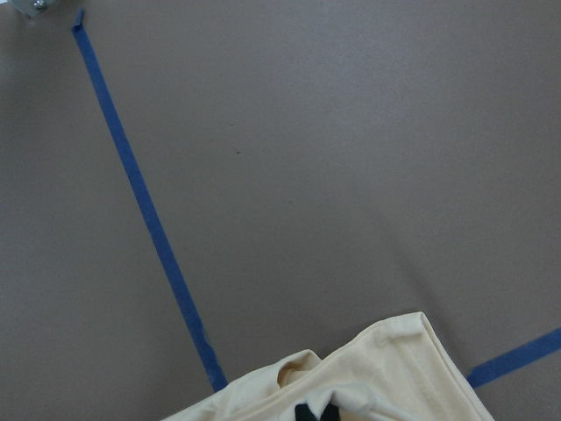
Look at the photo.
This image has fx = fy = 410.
- How far into the scene is point (474,317), counting from the camera?
- 23.4 centimetres
- Point (374,180) and point (39,136): which is further from the camera?
- point (39,136)
- Length of the straight line joining point (133,281) and point (198,160)?
- 9.4 centimetres
